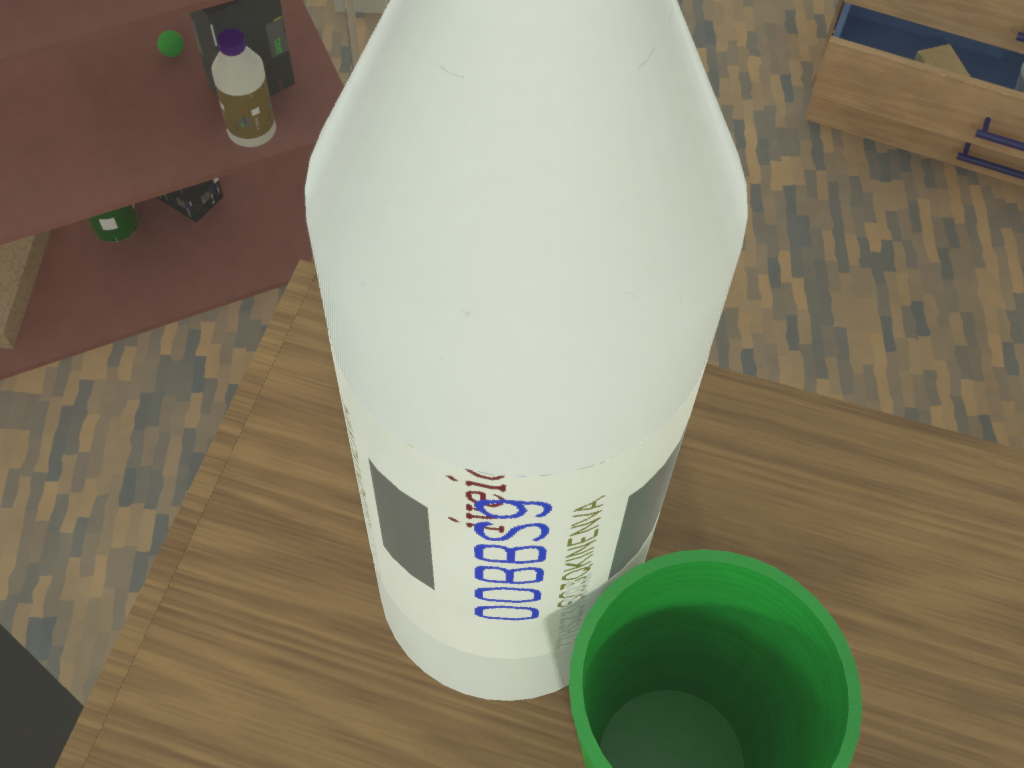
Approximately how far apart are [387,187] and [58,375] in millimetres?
1616

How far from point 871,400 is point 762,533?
1377mm

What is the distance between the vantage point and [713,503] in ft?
1.288

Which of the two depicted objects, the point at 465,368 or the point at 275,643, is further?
the point at 275,643

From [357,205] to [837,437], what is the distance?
0.250 m

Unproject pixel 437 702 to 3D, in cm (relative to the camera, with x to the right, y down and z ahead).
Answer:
(-2.1, 9.1, 36.0)

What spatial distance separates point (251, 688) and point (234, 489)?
2.49 inches

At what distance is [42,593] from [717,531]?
1336 mm

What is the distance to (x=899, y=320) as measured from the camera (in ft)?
5.799

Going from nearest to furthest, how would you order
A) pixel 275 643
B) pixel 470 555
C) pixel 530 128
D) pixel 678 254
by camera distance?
pixel 530 128
pixel 678 254
pixel 470 555
pixel 275 643

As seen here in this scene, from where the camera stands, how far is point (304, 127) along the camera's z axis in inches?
61.55

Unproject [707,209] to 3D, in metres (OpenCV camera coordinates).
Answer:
(0.031, -0.027, 0.198)

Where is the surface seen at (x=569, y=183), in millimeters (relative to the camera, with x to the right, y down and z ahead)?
(8, -28, 178)

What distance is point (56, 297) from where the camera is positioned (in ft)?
5.717

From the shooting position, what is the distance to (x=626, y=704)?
1.172 feet

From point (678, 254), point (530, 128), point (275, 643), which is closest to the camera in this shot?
point (530, 128)

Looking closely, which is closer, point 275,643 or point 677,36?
point 677,36

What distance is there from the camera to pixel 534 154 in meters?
0.175

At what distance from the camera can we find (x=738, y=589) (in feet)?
1.009

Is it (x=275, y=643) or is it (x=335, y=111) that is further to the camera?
(x=275, y=643)

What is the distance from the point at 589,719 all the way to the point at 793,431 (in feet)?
0.450

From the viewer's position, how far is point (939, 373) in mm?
1727

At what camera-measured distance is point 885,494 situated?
15.57 inches
